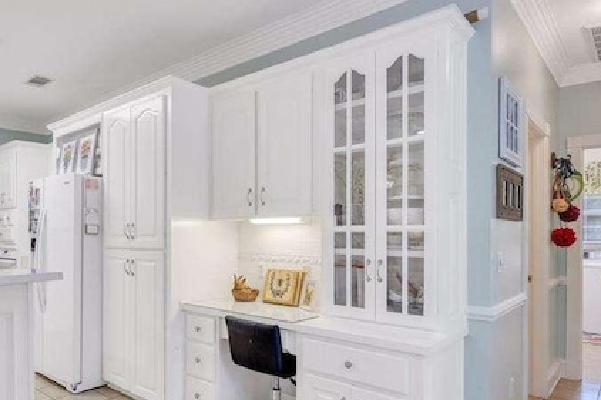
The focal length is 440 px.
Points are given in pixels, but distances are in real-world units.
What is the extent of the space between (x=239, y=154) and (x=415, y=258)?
1.38m

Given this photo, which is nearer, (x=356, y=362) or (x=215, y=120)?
(x=356, y=362)

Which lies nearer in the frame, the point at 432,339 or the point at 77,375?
the point at 432,339

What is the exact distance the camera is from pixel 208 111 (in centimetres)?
321

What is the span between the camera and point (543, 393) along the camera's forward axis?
12.0ft

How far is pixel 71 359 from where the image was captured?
326 centimetres

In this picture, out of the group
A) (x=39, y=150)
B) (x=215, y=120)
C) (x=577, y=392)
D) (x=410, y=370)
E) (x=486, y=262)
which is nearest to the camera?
(x=410, y=370)

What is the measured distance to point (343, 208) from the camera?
249 cm

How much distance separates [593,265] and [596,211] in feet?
3.43

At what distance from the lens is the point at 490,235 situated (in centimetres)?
240

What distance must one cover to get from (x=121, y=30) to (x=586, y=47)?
359 cm

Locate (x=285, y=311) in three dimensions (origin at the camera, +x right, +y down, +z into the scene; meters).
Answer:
(-0.10, 0.71, 2.77)

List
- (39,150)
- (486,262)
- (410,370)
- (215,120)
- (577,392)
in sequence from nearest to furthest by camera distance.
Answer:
(410,370), (486,262), (215,120), (577,392), (39,150)

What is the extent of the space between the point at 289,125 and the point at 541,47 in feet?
6.83

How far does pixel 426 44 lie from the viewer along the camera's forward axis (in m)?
2.29

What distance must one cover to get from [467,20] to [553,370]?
10.2 feet

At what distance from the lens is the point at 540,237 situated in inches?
150

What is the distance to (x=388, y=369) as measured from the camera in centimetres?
205

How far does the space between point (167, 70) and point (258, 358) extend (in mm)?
2747

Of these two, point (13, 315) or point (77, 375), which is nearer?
point (13, 315)

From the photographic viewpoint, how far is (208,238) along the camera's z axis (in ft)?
10.6

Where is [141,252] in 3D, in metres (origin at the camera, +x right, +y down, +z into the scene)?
(-1.19, 0.39, 3.14)

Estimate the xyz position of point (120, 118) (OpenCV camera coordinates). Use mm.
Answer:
(-1442, -644, 3387)
